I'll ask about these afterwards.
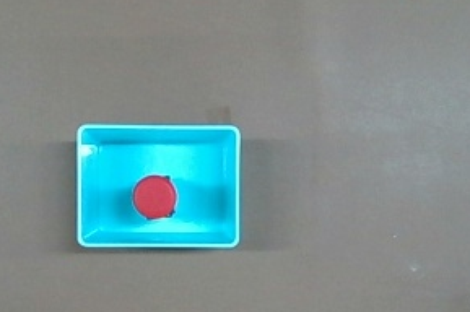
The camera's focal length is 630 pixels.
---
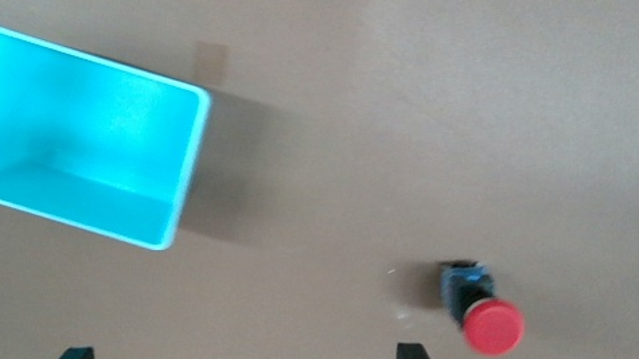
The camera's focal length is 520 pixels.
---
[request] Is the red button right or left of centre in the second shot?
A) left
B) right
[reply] B)
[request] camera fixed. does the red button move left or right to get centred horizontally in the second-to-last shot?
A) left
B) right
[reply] B)
